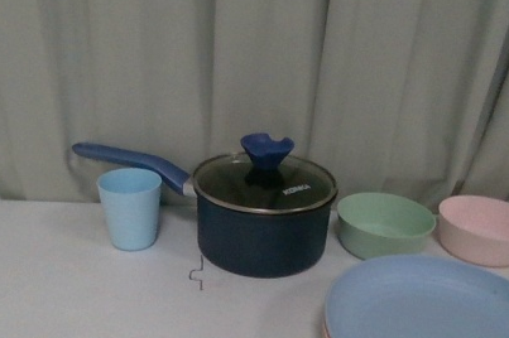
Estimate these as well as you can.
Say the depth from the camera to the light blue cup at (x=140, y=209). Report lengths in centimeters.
Around 59 centimeters.
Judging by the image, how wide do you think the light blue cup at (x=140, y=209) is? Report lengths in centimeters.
Around 6 centimeters, I'd say.
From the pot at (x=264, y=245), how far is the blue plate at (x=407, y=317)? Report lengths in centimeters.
The distance is about 16 centimeters.
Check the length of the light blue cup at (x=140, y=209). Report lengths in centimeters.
My estimate is 11 centimeters.
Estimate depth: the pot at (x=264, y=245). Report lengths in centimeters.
I'd say 55 centimeters.
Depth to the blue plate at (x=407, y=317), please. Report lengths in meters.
Maybe 0.50 meters.
